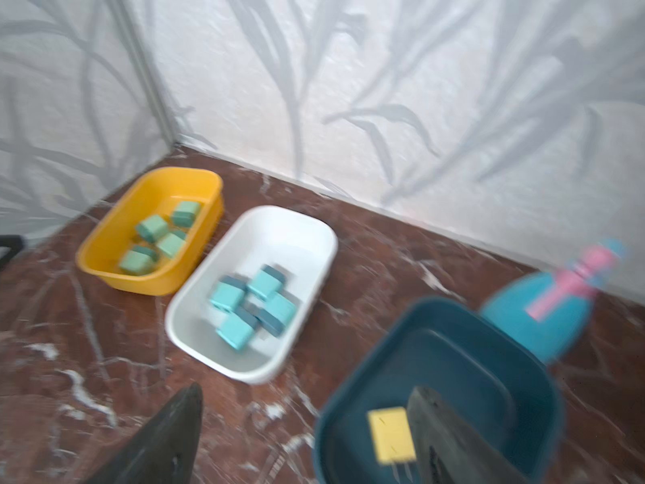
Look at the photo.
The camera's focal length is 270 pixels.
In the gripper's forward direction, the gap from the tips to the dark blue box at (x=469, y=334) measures 19.8 cm.
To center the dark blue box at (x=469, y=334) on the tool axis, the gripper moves 20.8 cm to the right and 16.1 cm down.
